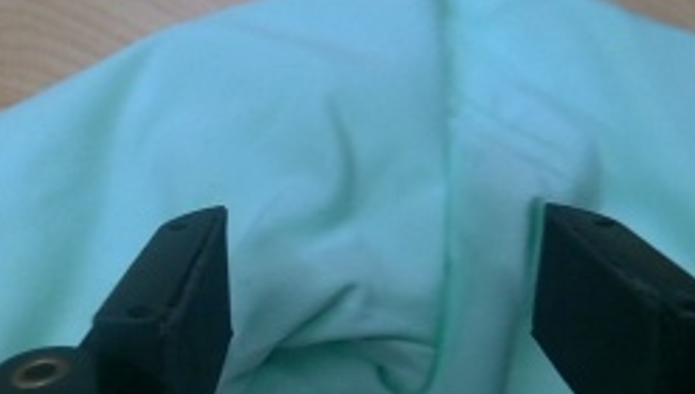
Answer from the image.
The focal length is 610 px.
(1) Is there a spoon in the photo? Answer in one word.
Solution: No
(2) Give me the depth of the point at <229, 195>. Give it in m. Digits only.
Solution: 0.139
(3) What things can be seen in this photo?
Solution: A light blue-green cloth, a light brown surface with a wood-like grain, and the two dark jaws of the gripper are in view.
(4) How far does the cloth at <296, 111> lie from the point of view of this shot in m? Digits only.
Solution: 0.152
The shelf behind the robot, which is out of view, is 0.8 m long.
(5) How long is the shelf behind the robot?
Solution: The shelf behind the robot is 0.8 m long.
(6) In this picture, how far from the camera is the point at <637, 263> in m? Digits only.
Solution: 0.078
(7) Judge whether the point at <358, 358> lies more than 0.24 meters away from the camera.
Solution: no
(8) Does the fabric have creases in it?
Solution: Yes, the fabric has several creases and folds.
